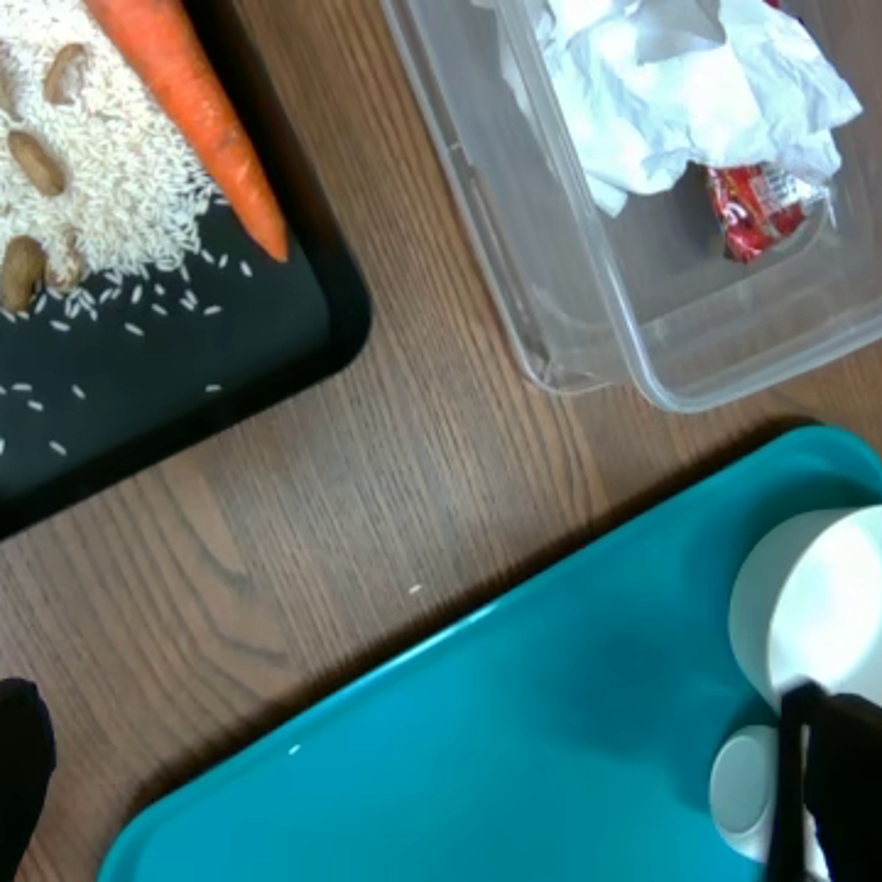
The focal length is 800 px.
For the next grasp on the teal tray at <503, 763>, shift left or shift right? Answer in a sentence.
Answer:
With respect to the fingers, the teal tray at <503, 763> is located on the right.
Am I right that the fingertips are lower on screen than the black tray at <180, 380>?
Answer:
Yes.
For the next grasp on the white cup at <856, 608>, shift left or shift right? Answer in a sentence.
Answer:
With respect to the fingers, the white cup at <856, 608> is located on the right.
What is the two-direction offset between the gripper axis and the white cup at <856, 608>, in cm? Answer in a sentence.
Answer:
To line the gripper up with the white cup at <856, 608> in its own frame, it should move 21.9 centimetres to the right and 18.3 centimetres down.
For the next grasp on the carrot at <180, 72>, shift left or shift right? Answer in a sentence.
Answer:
With respect to the fingers, the carrot at <180, 72> is located on the left.
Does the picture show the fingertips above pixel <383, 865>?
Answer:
Yes.
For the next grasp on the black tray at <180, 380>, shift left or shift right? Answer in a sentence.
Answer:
With respect to the fingers, the black tray at <180, 380> is located on the left.
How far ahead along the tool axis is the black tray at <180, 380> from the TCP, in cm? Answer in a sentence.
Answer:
Along where the gripper points, the separation between its tips and the black tray at <180, 380> is 22.5 centimetres.
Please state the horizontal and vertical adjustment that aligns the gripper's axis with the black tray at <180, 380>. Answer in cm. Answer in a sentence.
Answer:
To center the black tray at <180, 380> on the tool axis, the gripper moves 10.0 centimetres to the left and 4.5 centimetres down.
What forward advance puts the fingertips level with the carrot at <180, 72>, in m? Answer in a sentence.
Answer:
Projected onto the approach axis, the distance from the fingertips to the carrot at <180, 72> comes to 0.235 metres.
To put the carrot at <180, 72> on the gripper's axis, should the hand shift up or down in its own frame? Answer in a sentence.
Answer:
In the gripper's own frame, pointing straight at the carrot at <180, 72> requires the gripper to move up.
